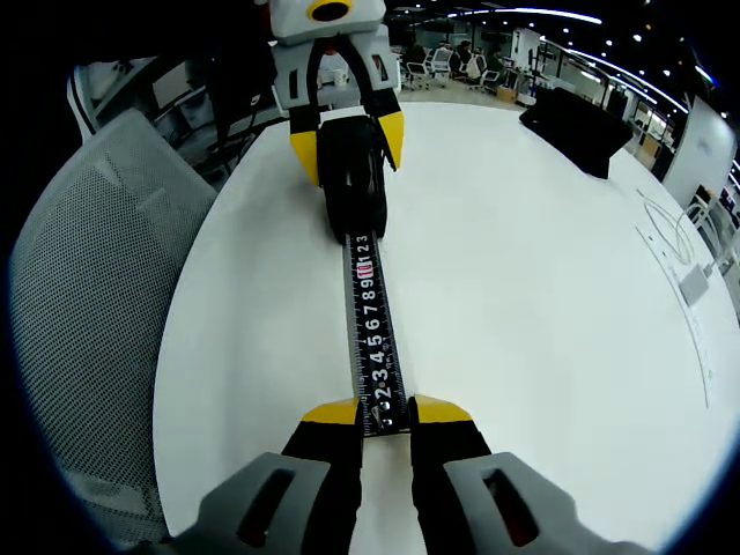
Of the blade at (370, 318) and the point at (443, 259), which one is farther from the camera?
the point at (443, 259)

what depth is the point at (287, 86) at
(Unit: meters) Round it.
about 0.13 m

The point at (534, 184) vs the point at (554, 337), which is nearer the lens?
the point at (554, 337)

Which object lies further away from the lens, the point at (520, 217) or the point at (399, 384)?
the point at (520, 217)

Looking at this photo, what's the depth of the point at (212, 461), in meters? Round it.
about 0.10 m

